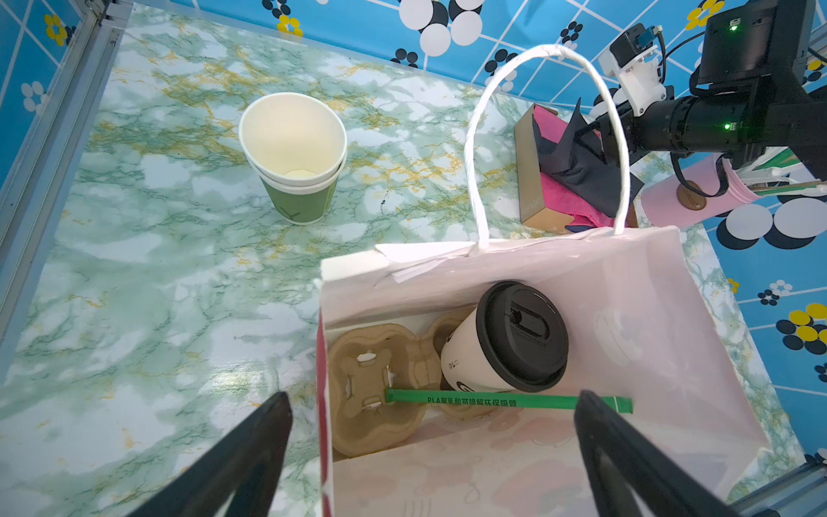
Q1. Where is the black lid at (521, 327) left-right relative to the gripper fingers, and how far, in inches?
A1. It comes to 3 inches to the right.

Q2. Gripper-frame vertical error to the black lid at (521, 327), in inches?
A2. Shift 3 inches down.

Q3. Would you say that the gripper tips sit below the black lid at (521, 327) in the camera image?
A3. Yes.

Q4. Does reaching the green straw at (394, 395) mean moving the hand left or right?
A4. Pretty sure it's left.

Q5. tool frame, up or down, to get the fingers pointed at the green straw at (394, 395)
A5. You'd move down.

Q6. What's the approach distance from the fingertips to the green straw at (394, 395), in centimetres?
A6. 15 centimetres from the fingertips.

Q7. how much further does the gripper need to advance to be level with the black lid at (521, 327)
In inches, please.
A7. 5 inches along the approach axis.

